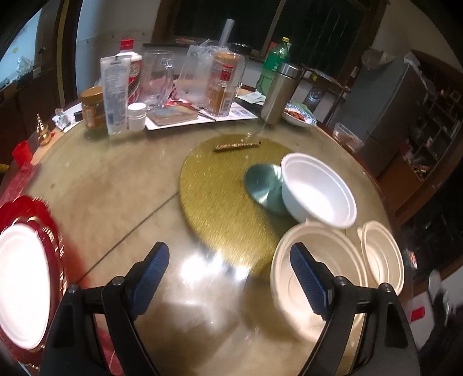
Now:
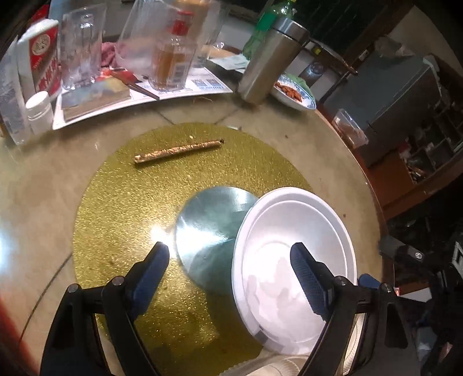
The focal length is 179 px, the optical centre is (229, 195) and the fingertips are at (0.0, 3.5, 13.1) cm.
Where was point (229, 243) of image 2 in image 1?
[277, 188]
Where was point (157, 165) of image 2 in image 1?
[226, 152]
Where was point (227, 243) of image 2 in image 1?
[275, 188]
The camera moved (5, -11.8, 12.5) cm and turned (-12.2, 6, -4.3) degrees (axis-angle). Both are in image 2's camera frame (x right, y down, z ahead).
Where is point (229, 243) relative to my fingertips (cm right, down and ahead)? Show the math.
In image 1: (277, 188)
Lens distortion: small
With the camera's turn undone = (277, 188) rotated by (12.2, -6, 4.3) degrees = (260, 153)
Disparity in y = 153 − 243 = -90 px
Pixels from centre = 153 − 195 = -42 px
Depth = (focal length × move down − pixels from centre × move ahead) ÷ disparity = (179 × (-11.8) − (-42) × 12.5) ÷ (-90) = (-2112.2 − (-525)) ÷ (-90) = -1587.2 ÷ (-90) = 17.6 cm
Right of the camera = (x − centre x) × depth ÷ focal length = (229 − 229) × 17.6 ÷ 179 = 0.0 cm
Down from the camera = (y − centre y) × depth ÷ focal length = (243 − 195) × 17.6 ÷ 179 = 4.7 cm
From the fingertips = (right, down, depth) − fingertips = (0.0, 4.7, 17.6) − (0.0, 3.5, 13.1) = (0.0, 1.2, 4.5) cm
Would the fingertips close on that exact spot? no
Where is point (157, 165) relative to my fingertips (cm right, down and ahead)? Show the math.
In image 1: (226, 152)
Lens distortion: small
With the camera's turn undone = (226, 152) rotated by (12.2, -6, 4.3) degrees = (211, 108)
Disparity in y = 108 − 165 = -57 px
Pixels from centre = 108 − 195 = -87 px
Depth = (focal length × move down − pixels from centre × move ahead) ÷ disparity = (179 × (-11.8) − (-87) × 12.5) ÷ (-57) = (-2112.2 − (-1087.5)) ÷ (-57) = -1024.7 ÷ (-57) = 18.0 cm
Right of the camera ≈ -7.7 cm
Down from the camera ≈ -3.2 cm
From the fingertips = (right, down, depth) − fingertips = (-7.7, -3.2, 18.0) − (0.0, 3.5, 13.1) = (-7.7, -6.7, 4.9) cm
Would the fingertips close on that exact spot? no
